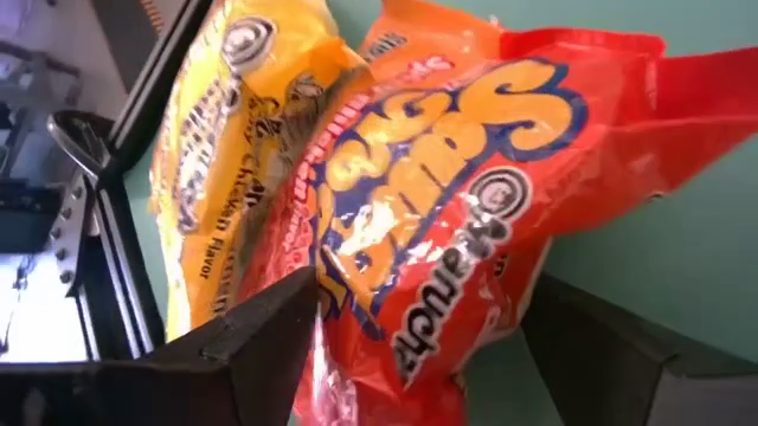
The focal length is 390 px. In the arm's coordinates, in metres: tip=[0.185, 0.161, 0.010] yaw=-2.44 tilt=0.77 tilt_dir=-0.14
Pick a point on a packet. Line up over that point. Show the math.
Packet: at (501, 135)
Going straight down, the gripper lands at: (417, 283)
Offset right in the image ≈ 0.033 m
Offset up in the image ≈ 0.028 m
Image right, in the arm's axes = (cos(yaw), sin(yaw)) = (cos(-2.44), sin(-2.44)) = (-0.764, -0.645)
Image up, in the arm's axes = (-sin(yaw), cos(yaw)) = (0.645, -0.764)
Move = offset right × image right + offset up × image up = 0.033 × (-0.764, -0.645) + 0.028 × (0.645, -0.764) = (-0.007, -0.043) m
Target = tip + move = (0.185, 0.161) + (-0.007, -0.043) = (0.178, 0.118) m
Distance to move = √((-0.007)² + (-0.043)²) = 0.044 m
Lined up to begin with (within 0.02 m)? 0.044 ≥ 0.02, so no
